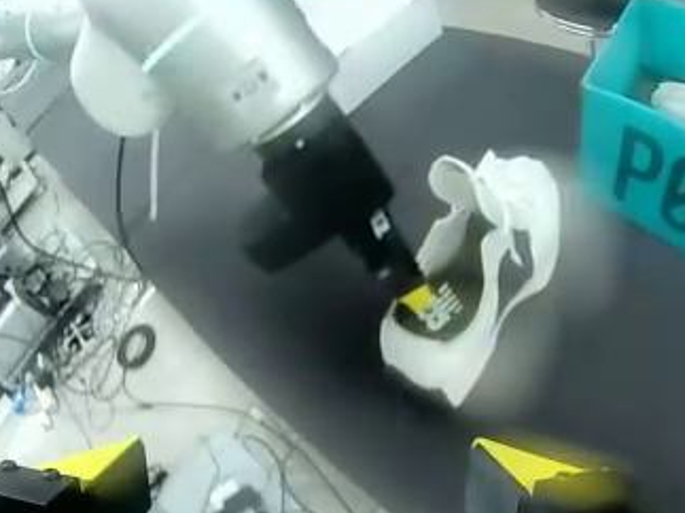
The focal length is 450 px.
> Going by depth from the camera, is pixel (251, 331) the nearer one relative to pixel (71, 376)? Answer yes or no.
Yes.
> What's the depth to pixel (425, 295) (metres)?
0.35 metres.
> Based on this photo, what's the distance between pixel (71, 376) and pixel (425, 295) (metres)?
1.88 metres.
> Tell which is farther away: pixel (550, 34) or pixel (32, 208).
Pixel (32, 208).
